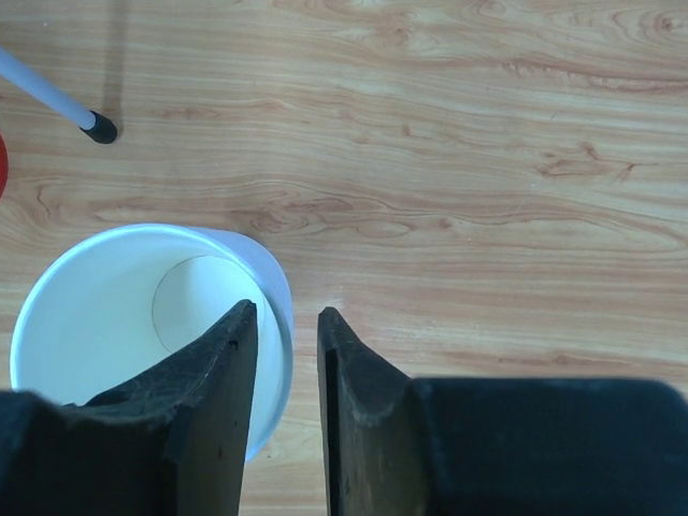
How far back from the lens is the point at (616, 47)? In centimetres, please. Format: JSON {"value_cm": 40.9}
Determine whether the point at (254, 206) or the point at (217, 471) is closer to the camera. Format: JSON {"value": "point at (217, 471)"}
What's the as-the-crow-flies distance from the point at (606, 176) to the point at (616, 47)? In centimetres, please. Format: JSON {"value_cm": 10.9}
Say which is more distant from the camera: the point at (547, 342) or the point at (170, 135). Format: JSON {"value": "point at (547, 342)"}
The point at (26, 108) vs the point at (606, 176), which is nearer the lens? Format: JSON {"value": "point at (26, 108)"}
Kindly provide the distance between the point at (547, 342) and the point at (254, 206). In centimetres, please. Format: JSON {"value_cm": 27.9}
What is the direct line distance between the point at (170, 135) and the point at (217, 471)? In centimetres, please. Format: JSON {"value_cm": 32.0}
